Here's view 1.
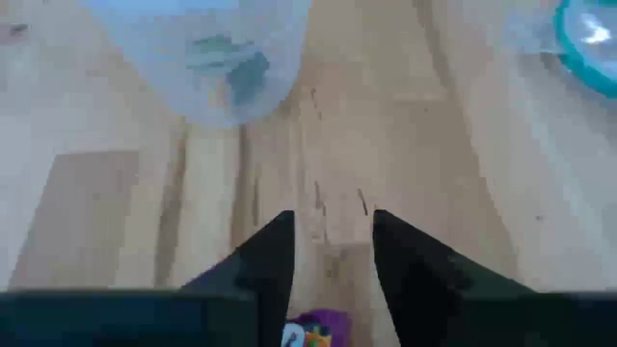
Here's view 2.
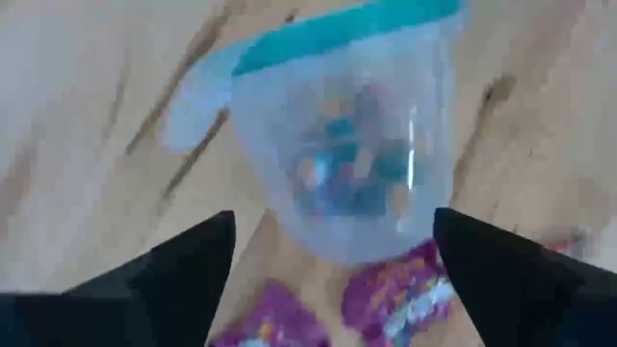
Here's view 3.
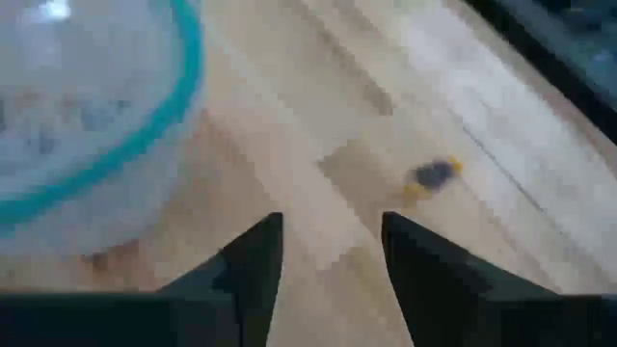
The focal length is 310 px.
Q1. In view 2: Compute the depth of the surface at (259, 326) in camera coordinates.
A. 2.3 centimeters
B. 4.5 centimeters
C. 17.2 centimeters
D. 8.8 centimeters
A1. C.

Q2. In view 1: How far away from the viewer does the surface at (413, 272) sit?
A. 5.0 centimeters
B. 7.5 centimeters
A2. B.

